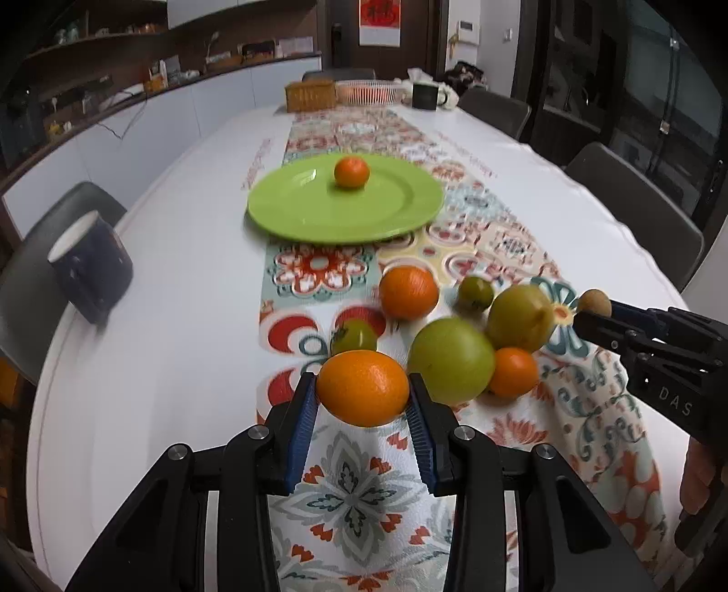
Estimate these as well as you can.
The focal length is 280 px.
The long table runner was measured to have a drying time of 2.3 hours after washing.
Tell me how far it is between the wicker box at 310,94 and the green apple at 450,359.

Roughly 88.9 cm.

Find the distance between the spot at 432,317 and the camera.

Looks like 19.9 cm.

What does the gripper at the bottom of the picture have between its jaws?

It is holding a round orange fruit.

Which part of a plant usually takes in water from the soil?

The roots

Could you tell me how far apart the green plate at 296,205 and the small orange at 351,171 really are?

It comes to 7.2 cm.

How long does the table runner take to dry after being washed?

2.3 hours

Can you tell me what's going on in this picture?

A gripper reaches over a long white table with a patterned runner, assorted fruit, a plate and mugs, while a second gripper comes in from the right.

Estimate depth: the green apple at 450,359.

I'd estimate 13.0 cm.

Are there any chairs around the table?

Yes, there are chairs along the sides of the table.

